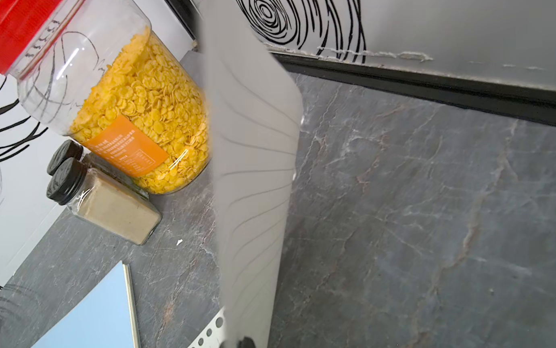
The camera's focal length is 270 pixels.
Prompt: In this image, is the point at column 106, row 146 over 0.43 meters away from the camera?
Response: Nope.

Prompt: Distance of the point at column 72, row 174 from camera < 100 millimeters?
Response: Nope.

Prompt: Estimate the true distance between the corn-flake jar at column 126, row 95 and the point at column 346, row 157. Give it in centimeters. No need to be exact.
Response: Roughly 19 centimeters.

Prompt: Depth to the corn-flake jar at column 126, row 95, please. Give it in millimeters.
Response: Roughly 224 millimeters.

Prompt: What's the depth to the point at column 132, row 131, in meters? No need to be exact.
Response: Roughly 0.24 meters.

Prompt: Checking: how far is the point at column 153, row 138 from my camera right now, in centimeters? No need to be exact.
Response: Roughly 25 centimeters.

